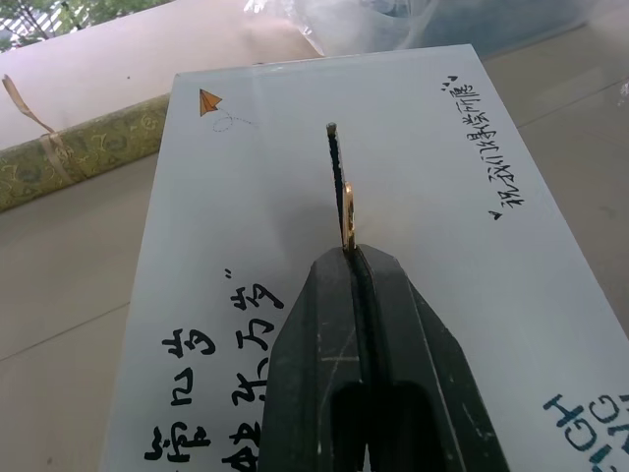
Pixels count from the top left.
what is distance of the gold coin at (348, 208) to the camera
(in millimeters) 106
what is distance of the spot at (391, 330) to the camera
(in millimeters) 67
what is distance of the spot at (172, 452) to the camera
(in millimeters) 80
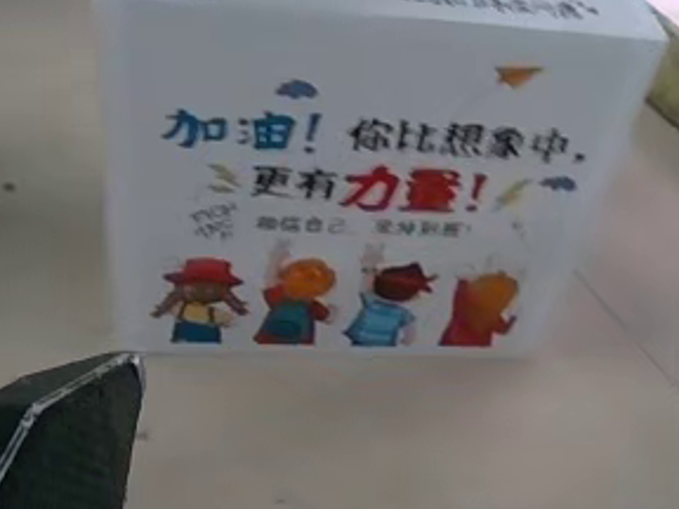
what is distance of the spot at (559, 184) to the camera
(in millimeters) 323
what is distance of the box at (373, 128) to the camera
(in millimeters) 305
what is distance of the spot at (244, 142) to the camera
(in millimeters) 305
